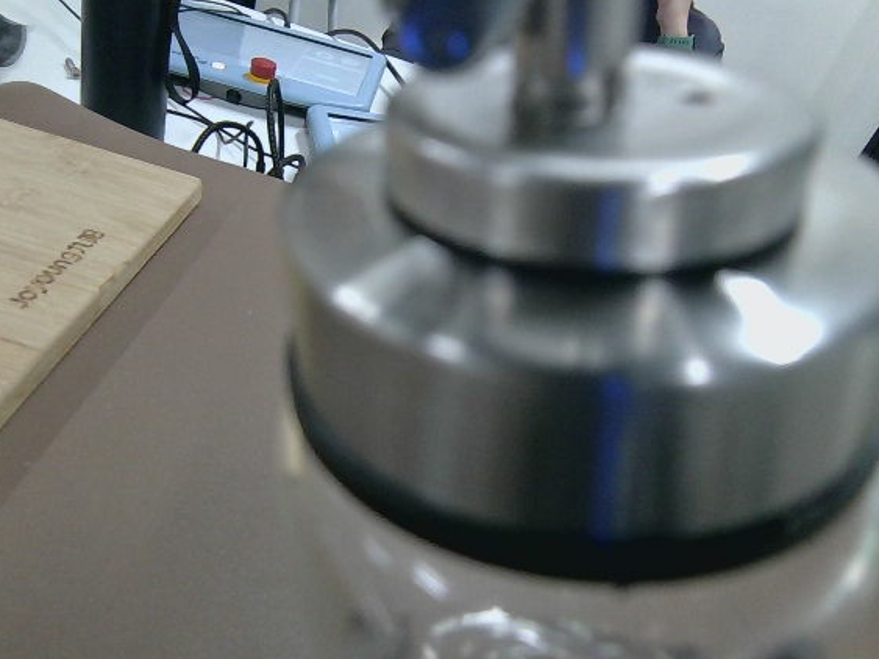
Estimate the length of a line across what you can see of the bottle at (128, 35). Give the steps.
Real size ≈ 7.0 cm
Endpoints: (81, 35), (170, 36)
Size in pixels = √((170 - 81)² + (36 - 35)²) = 89 px
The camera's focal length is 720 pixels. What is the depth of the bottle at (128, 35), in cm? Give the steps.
Depth = focal length × real size / size in pixels = 720 × 7.0 / 89 = 56.6 cm
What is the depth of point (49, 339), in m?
0.30
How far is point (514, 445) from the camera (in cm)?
24.5
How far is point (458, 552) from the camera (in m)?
0.24
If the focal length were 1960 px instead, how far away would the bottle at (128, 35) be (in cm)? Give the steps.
Depth = focal length × real size / size in pixels = 1960 × 7.0 / 89 = 154.2 cm
